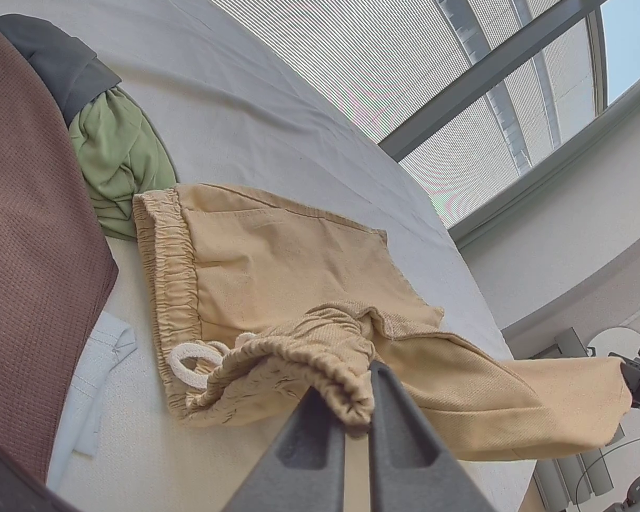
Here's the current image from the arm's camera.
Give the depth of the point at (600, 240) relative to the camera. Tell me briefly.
Its depth is about 131 centimetres.

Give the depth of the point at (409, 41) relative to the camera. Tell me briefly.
Its depth is about 98 centimetres.

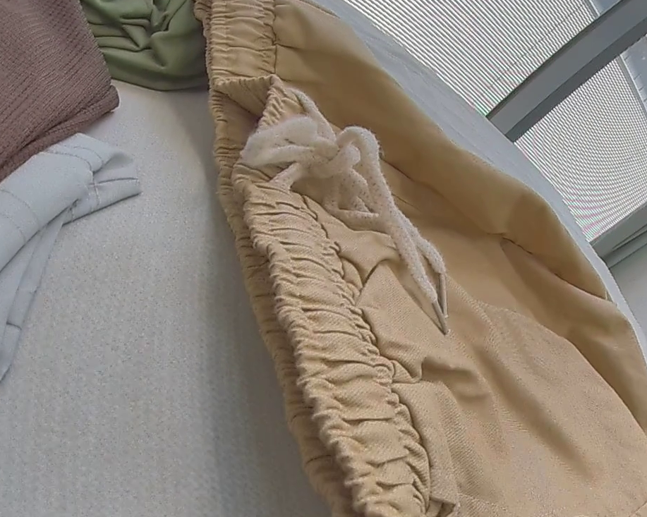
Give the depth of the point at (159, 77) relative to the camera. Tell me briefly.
Its depth is about 18 centimetres.

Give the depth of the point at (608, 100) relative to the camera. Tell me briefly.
Its depth is about 123 centimetres.

